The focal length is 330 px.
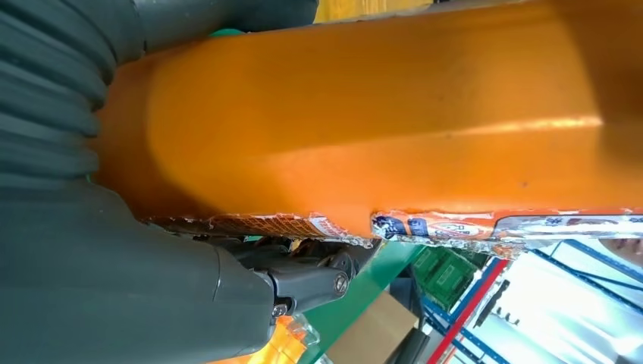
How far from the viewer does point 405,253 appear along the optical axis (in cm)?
69.9

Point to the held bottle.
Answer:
(365, 129)

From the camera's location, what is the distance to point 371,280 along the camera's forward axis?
63.8cm
